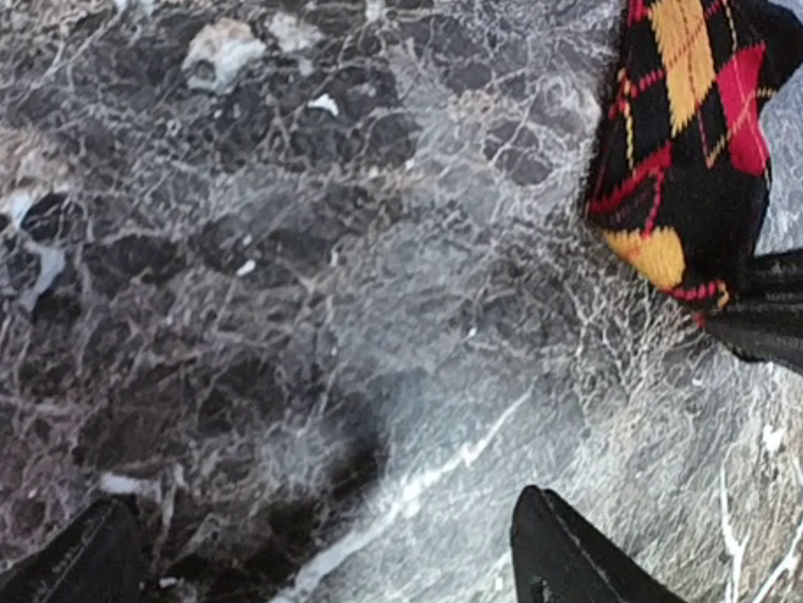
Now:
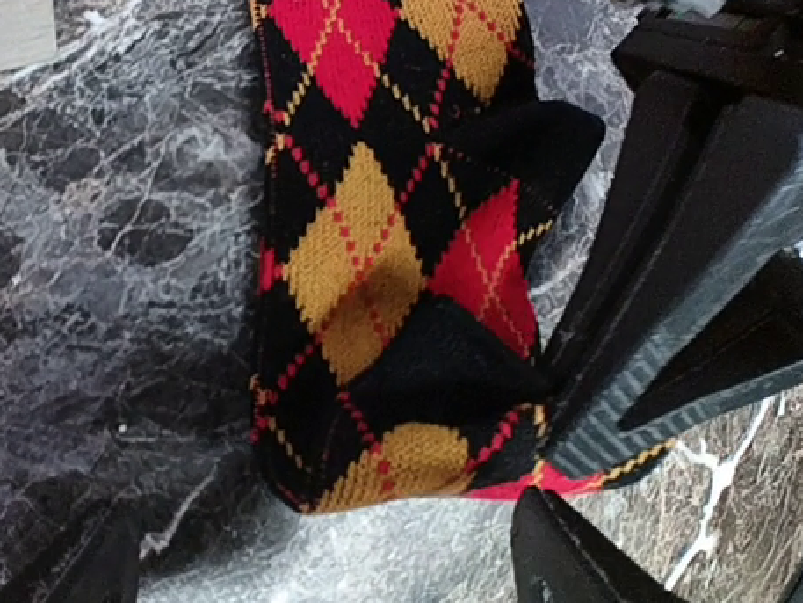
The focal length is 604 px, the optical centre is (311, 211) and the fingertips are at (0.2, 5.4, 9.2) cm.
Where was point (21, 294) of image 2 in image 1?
[412, 179]
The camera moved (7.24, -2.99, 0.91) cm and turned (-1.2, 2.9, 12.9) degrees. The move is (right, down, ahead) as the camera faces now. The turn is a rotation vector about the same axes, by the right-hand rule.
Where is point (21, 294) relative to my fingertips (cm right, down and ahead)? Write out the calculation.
Match in image 1: (412, 179)
Lens distortion: noticeable, but triangulation still works here
Corrected for the turn = (412, 179) rotated by (1.2, -2.9, -12.9) degrees = (370, 148)
Disparity in x = 370 - 21 = 349 px
Pixels from centre = 370 - 311 = 59 px
Depth = (focal length * move right - pixels from centre * move ahead) / disparity = (604 * 7.24 - 59 * 0.91) / 349 = (4372.96 - 53.69) / 349 = 4319.27 / 349 = 12.4 cm
Right of the camera ~ -6.5 cm
Down from the camera ~ 1.9 cm
Offset = (right, down, depth) - fingertips = (-6.5, 1.9, 12.4) - (0.2, 5.4, 9.2) = (-6.7, -3.5, 3.2) cm
Would closing now pinch that exact spot? no
